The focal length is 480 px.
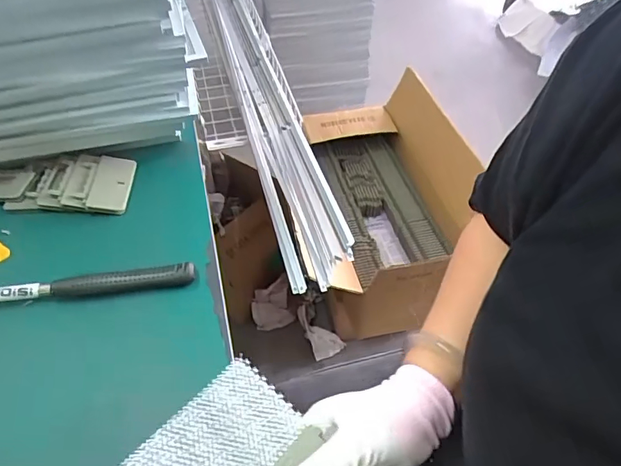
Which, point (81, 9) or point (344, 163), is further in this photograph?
point (344, 163)

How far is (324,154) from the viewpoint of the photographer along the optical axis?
4.121 ft

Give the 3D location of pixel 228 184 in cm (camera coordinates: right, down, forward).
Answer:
(-23.1, -13.6, 134.6)

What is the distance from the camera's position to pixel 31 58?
0.46 meters

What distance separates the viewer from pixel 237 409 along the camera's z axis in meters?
0.38

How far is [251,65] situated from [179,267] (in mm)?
787

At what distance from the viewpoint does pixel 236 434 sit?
0.37 metres

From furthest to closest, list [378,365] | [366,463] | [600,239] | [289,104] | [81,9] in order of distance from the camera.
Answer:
[289,104]
[378,365]
[81,9]
[366,463]
[600,239]

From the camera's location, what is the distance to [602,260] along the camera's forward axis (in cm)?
22.9

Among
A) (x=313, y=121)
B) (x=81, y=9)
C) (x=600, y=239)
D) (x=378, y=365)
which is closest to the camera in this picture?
(x=600, y=239)

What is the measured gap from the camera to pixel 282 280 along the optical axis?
1.24 m

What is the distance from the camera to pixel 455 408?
371 mm

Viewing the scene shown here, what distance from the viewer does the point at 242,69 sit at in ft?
3.59

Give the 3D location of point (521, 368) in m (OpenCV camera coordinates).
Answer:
(0.108, 0.069, 0.249)

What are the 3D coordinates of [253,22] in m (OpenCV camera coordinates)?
(-0.153, -0.566, 1.287)

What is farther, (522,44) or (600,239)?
(522,44)

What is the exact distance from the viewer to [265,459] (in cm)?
36.2

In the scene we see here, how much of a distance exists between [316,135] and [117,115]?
0.77m

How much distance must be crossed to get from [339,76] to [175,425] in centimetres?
151.5

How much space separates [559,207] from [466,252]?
189 mm

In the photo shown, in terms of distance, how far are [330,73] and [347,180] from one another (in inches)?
24.24

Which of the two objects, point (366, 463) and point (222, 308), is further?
point (222, 308)

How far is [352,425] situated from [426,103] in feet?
3.56
